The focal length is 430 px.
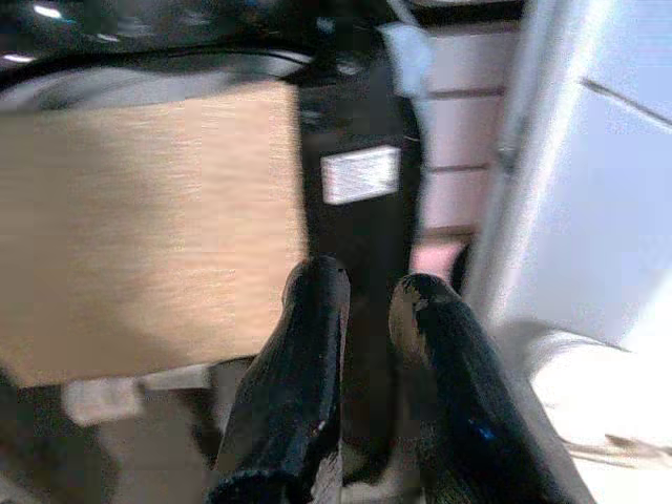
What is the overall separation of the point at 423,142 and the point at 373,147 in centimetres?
5.0

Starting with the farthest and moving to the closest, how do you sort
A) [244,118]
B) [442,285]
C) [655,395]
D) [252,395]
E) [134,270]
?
[134,270]
[244,118]
[655,395]
[442,285]
[252,395]

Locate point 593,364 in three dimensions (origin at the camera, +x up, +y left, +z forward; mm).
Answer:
(-72, -159, 254)

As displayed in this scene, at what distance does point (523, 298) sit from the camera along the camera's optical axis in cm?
38.5

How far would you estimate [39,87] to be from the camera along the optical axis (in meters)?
0.35

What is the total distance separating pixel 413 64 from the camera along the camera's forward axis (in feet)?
1.14

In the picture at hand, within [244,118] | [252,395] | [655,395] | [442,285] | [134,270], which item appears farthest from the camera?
[134,270]

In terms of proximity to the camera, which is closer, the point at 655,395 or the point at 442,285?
the point at 442,285

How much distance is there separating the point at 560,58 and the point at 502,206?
0.423ft

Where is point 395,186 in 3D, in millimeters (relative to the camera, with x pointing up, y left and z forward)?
(58, -59, 401)

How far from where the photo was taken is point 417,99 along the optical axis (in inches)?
14.24

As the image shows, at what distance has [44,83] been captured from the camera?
1.151 feet

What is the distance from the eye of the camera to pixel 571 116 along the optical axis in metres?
0.30

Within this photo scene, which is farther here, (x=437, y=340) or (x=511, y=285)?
(x=511, y=285)

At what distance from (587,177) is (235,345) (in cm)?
37.3

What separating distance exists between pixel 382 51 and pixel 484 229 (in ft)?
0.62

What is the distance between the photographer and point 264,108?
333 mm

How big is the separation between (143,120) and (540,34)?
1.004 ft

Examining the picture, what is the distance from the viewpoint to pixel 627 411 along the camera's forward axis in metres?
0.24

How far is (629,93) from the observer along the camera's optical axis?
0.821 ft

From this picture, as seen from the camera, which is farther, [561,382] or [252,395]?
[561,382]

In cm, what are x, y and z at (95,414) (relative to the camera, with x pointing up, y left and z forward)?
(-19.1, 27.2, 48.1)

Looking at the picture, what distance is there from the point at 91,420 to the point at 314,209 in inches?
14.26
